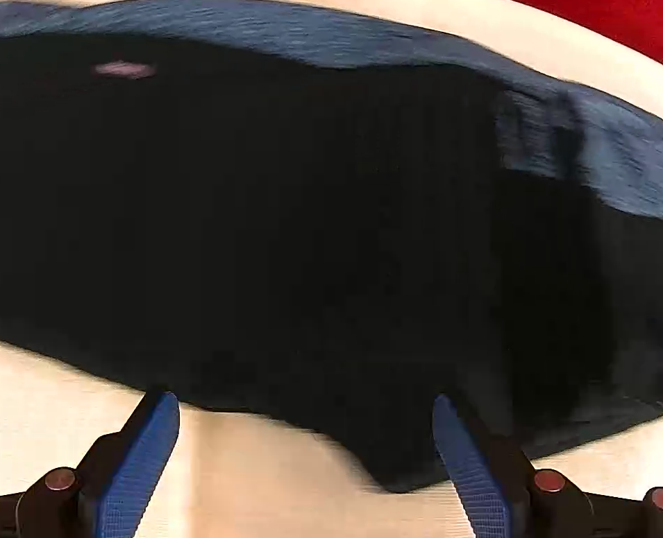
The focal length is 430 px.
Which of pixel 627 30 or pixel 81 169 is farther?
pixel 627 30

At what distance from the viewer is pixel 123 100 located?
0.174 m

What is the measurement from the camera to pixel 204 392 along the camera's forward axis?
148 millimetres

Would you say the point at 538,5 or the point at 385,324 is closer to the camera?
the point at 385,324

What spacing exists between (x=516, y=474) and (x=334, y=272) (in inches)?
4.30

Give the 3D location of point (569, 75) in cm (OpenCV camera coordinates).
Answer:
(16.0, -12.9, 23.3)

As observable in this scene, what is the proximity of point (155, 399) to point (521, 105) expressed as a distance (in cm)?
19.3

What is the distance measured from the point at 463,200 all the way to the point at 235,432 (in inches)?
5.42

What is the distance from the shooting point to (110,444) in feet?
0.259

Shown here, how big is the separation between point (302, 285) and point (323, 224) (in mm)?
28

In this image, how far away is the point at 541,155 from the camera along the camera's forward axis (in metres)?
0.174

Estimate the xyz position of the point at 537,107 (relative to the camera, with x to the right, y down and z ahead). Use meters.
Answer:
(0.100, -0.077, 0.179)

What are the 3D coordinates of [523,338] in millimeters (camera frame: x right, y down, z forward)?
(78, 28, 160)

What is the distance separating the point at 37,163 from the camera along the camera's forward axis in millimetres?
156

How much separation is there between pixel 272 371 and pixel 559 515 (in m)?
0.113

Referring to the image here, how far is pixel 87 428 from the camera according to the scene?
152 millimetres

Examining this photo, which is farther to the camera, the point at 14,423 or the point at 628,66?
the point at 628,66

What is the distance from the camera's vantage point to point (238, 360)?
15.4 centimetres

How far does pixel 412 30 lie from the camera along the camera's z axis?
196mm

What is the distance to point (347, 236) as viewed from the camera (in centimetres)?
17.5

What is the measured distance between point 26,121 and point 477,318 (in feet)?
0.731
